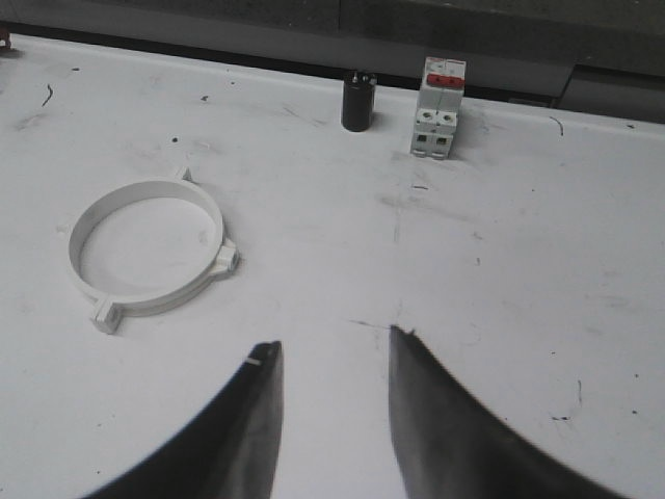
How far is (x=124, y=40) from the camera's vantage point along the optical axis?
0.570 m

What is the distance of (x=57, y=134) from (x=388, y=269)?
0.335m

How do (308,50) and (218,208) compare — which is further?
(308,50)

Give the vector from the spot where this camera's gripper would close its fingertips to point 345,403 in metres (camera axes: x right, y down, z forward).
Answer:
(0.008, 0.078, 0.223)

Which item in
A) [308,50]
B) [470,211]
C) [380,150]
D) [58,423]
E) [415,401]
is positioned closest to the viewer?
[415,401]

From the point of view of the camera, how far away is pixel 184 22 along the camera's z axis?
0.535m

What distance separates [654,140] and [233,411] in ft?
1.790

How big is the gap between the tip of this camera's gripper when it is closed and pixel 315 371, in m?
0.244

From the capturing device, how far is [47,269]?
397 mm

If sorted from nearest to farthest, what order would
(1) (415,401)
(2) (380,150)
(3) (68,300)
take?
(1) (415,401) → (3) (68,300) → (2) (380,150)

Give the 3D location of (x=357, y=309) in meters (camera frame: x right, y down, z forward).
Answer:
(0.022, 0.054, 0.383)

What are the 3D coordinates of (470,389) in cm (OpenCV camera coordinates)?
(9.5, 10.2, 34.7)

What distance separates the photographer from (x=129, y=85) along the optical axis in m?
0.528

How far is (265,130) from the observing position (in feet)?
1.628

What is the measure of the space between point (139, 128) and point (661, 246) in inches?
18.61

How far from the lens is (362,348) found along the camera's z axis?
1.193 feet

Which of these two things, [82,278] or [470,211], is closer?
[82,278]

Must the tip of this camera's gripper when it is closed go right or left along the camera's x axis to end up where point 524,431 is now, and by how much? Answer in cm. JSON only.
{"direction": "right", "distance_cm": 12.2}

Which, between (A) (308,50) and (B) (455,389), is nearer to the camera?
(B) (455,389)

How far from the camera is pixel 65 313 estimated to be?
1.230 feet

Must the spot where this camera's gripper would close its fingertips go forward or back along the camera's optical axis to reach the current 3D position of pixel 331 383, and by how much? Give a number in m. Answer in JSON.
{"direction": "forward", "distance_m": 0.231}

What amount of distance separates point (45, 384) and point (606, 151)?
50.8 centimetres

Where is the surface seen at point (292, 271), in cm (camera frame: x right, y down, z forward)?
(-2.9, 2.7, 40.2)

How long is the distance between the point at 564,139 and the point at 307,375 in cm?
34.0

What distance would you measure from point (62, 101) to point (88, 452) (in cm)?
35.0

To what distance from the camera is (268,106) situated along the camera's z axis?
51.7cm

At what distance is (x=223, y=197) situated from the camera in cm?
44.5
